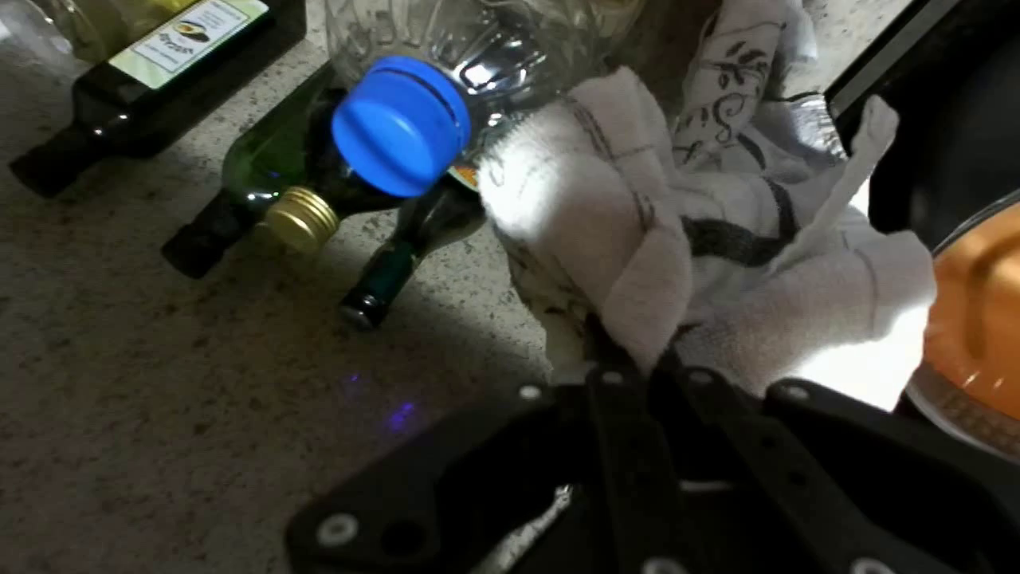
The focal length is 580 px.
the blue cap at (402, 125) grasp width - 0.039 m
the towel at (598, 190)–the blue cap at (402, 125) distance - 0.071 m
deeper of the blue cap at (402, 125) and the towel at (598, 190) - The blue cap
